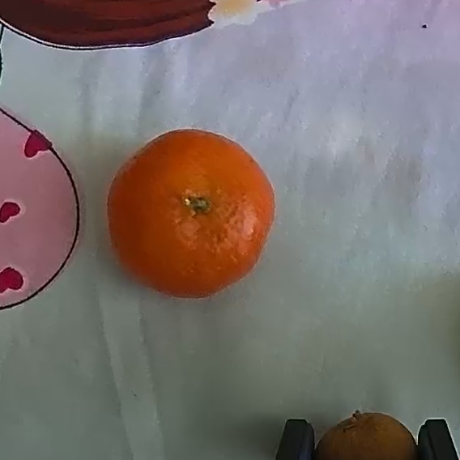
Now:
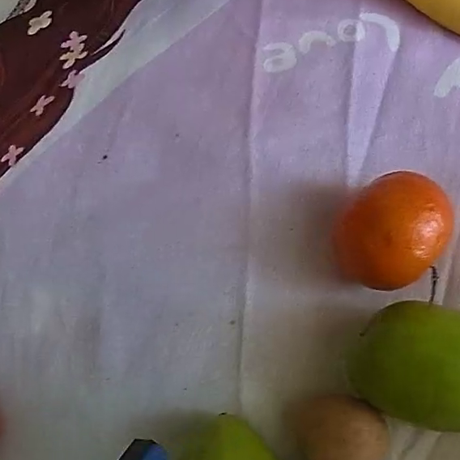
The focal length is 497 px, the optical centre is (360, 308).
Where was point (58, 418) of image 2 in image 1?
[353, 255]
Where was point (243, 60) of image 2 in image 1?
out of view
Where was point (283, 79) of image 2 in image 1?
out of view
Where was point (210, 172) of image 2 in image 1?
out of view
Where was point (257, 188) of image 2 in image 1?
out of view
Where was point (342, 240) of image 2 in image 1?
out of view
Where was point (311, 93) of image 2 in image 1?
out of view
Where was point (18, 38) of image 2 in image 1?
out of view
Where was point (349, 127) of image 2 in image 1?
out of view
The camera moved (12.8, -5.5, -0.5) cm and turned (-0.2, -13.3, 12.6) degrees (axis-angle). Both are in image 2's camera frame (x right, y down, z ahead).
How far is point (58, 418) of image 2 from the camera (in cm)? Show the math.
In image 1: (353, 255)
Lens distortion: too large to triangulate
Estimated depth ≈ 14.1 cm
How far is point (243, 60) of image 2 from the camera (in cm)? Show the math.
In image 1: out of view, so can't triangulate
Estimated depth ≈ 16.6 cm
